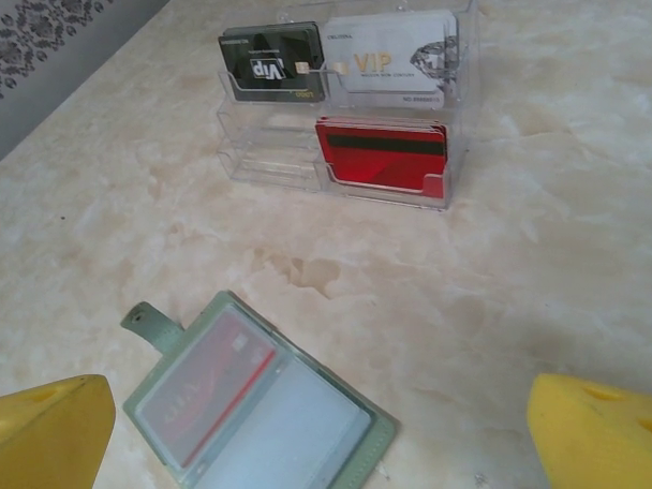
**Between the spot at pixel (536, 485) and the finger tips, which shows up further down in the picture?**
The spot at pixel (536, 485) is further down in the picture.

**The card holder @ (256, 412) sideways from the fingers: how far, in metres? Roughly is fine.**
Close to 0.04 m left.

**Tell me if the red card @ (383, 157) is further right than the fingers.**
yes

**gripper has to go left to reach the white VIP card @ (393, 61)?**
no

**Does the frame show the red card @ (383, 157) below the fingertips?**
No.

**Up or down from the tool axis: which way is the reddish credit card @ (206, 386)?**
You'd move down.

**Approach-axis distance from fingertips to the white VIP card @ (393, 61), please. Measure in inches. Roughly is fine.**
I'd say 9 in.

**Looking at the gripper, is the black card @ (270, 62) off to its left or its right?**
Left, judging by the image.

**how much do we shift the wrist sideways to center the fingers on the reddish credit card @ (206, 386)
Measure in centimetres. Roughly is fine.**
About 7 cm left, I think.

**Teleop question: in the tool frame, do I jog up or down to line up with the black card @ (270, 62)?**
Move up.

